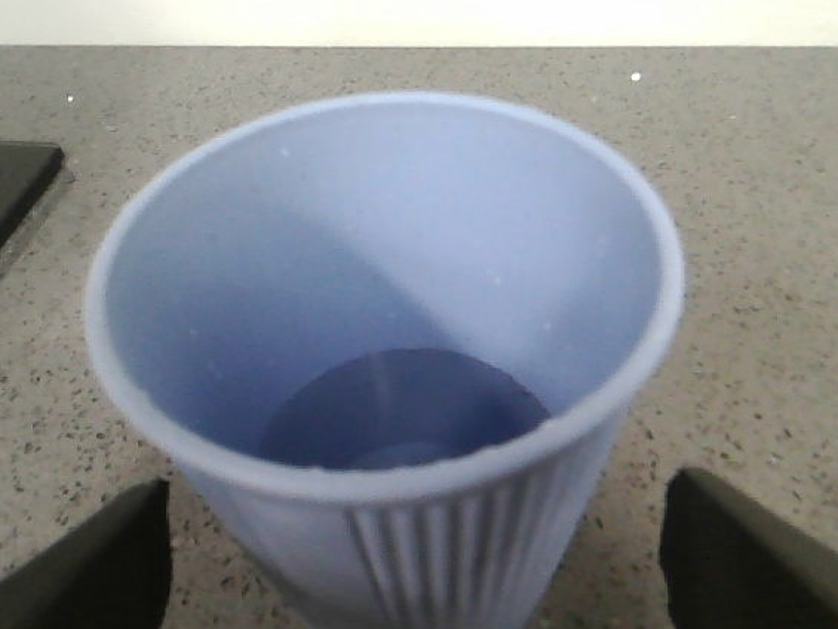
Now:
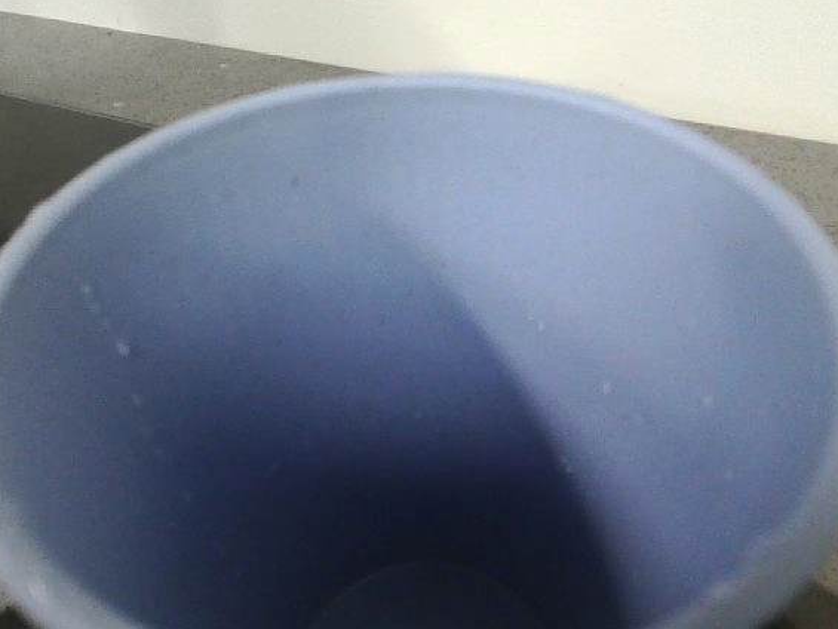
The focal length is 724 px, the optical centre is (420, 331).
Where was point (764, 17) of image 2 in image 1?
out of view
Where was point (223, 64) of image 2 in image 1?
out of view
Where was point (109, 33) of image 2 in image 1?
out of view
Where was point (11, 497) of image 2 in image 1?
on the gripper
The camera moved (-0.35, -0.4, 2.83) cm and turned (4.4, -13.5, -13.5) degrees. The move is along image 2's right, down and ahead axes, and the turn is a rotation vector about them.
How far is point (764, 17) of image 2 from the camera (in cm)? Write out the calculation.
Match in image 1: out of view, so can't triangulate
Depth by eye ≈ 31.2 cm
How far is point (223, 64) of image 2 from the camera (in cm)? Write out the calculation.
Match in image 1: out of view, so can't triangulate
Depth by eye ≈ 41.6 cm
